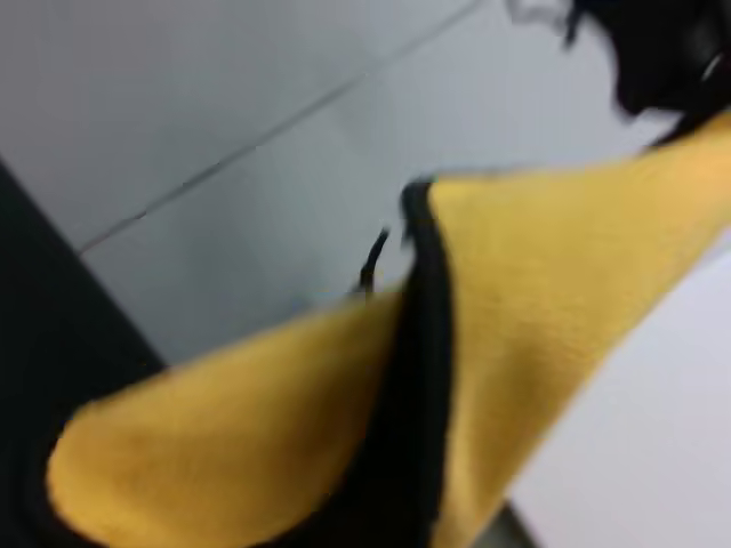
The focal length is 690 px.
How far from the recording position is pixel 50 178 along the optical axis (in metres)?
0.579

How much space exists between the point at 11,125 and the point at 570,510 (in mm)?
584

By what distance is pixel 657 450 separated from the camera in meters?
0.656

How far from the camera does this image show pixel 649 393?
71.5 cm

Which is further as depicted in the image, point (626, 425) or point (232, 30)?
point (626, 425)

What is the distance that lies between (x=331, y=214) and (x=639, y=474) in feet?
1.230

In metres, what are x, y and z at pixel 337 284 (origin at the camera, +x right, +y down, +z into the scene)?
(-0.036, 0.009, 0.698)

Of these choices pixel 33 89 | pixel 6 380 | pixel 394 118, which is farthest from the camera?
pixel 394 118

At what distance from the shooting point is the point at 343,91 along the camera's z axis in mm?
620

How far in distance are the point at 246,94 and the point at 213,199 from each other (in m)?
0.099

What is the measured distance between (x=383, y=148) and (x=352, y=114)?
0.147 ft

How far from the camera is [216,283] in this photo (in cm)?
66.1

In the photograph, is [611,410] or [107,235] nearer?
[107,235]

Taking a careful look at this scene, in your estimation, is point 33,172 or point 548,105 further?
point 548,105

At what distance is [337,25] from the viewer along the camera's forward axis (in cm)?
59.3

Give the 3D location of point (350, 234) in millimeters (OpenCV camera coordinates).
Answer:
(-23, -41, 681)

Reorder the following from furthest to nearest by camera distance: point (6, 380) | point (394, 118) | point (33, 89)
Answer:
point (394, 118) → point (33, 89) → point (6, 380)

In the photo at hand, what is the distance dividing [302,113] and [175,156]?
11.7cm

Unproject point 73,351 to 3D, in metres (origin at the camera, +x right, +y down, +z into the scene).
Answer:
(-0.203, 0.051, 0.472)

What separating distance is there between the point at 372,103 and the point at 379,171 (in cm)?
6.6

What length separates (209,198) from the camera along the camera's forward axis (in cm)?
62.6

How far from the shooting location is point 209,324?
676mm

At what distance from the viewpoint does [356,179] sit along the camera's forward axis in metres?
0.658
